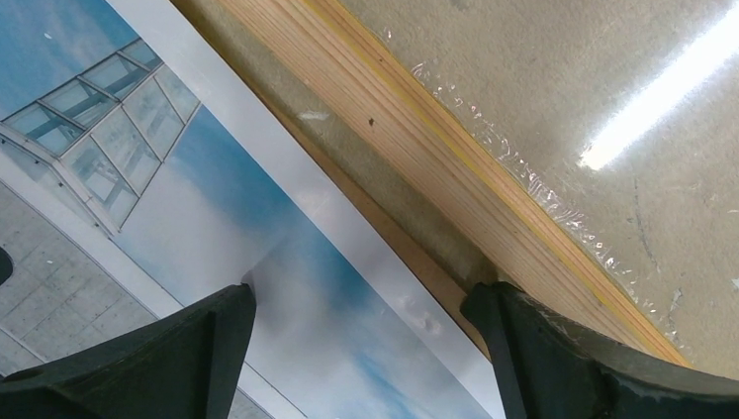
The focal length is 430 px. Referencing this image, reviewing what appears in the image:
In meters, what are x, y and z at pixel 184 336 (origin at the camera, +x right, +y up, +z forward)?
(-0.043, -0.030, 0.101)

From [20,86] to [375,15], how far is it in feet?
0.36

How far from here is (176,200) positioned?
144 mm

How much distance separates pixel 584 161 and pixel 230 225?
0.382ft

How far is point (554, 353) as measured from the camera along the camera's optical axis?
0.295ft

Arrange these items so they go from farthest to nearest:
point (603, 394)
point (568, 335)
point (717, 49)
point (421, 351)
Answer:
point (421, 351) → point (717, 49) → point (568, 335) → point (603, 394)

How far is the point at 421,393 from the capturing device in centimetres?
16.4

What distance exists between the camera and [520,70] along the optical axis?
0.12 m

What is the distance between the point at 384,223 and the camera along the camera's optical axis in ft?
0.47

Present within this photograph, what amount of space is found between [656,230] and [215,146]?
0.479 ft

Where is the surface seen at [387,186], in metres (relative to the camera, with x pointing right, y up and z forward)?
(0.006, 0.007, 0.138)

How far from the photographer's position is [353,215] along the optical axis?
0.14m

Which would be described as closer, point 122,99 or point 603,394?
point 603,394

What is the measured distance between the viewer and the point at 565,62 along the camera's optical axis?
120 mm

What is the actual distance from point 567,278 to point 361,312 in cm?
7.3

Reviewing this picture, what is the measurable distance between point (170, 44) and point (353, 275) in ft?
0.30

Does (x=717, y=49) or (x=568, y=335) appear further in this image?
(x=717, y=49)

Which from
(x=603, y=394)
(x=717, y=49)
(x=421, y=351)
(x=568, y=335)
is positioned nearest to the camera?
(x=603, y=394)

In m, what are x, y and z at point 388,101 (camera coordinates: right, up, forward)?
(0.006, 0.032, 0.127)

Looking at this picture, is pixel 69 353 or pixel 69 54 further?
pixel 69 353

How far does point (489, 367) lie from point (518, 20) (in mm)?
120

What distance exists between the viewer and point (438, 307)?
0.495 feet

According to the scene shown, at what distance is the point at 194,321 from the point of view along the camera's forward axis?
107 millimetres
